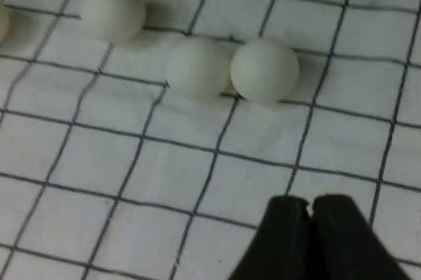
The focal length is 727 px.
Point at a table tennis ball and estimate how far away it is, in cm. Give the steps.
Position in the image: (113, 13)
Edge pixels: (81, 2), (145, 23)
Span in pixels = √((145 − 81)² + (23 − 2)²) = 67 px
True span ≈ 4.1 cm
Depth = focal length × true span / span in pixels = 727 × 4.1 / 67 = 44.5 cm
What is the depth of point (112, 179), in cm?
42.4
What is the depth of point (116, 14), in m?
0.453
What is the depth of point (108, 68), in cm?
46.9
